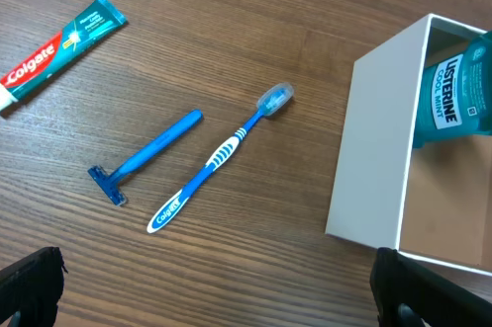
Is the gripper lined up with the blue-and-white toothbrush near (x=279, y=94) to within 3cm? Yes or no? No
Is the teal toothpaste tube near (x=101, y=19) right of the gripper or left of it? Relative to the gripper, the teal toothpaste tube near (x=101, y=19) is on the left.
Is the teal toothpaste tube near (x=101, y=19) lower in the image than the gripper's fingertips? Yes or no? No.
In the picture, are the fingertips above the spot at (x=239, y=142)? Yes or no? No.
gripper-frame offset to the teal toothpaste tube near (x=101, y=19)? In the end effector's own frame, reaching the teal toothpaste tube near (x=101, y=19) takes a move of 10.9cm to the left, 5.1cm up and 24.8cm forward.
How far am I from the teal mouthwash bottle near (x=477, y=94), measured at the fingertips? The gap from the gripper tips to the teal mouthwash bottle near (x=477, y=94) is around 21.6cm.
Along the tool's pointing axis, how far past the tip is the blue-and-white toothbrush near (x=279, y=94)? The approach-axis offset between the TCP and the blue-and-white toothbrush near (x=279, y=94) is 22.6cm.
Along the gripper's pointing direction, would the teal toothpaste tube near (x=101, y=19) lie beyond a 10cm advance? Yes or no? Yes
